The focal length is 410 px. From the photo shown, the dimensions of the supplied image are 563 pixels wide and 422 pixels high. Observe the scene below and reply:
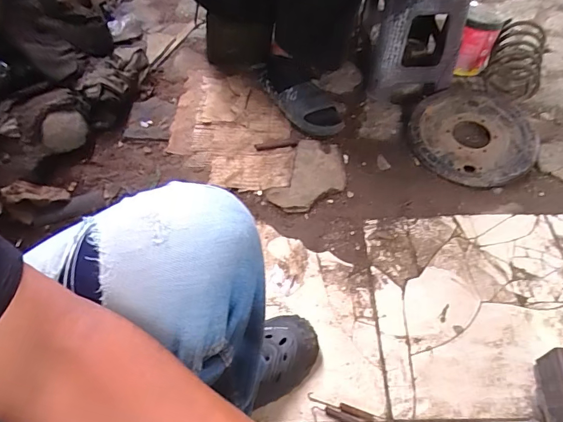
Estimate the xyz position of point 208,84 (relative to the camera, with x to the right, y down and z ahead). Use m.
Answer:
(-0.196, -0.340, 1.096)

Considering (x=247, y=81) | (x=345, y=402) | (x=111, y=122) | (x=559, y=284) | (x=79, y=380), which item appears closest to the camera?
(x=79, y=380)

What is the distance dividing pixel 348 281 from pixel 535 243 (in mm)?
403

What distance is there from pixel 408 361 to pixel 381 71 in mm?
693

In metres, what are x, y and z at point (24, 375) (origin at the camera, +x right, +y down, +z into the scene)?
(-0.147, 0.094, 0.244)

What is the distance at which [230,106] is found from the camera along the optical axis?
1.06 meters

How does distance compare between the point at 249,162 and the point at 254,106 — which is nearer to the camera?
the point at 249,162

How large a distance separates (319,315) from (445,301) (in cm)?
23.8

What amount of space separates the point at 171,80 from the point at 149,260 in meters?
0.94

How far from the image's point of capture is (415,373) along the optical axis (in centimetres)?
69.1

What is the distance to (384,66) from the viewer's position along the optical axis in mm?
1003

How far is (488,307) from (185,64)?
0.95m

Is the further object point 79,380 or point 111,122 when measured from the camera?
point 111,122

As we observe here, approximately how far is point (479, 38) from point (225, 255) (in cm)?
102.9

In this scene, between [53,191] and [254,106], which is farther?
[254,106]

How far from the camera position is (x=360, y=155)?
99.2 centimetres

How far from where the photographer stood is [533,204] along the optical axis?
2.908 ft

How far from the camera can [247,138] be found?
99.9cm

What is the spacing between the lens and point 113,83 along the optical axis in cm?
97.5

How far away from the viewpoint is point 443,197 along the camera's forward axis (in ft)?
2.97

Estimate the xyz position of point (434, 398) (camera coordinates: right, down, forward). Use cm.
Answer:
(24.9, 30.3, 66.7)

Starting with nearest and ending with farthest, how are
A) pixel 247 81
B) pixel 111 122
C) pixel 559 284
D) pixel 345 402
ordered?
pixel 345 402 → pixel 559 284 → pixel 111 122 → pixel 247 81

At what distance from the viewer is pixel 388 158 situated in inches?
38.61
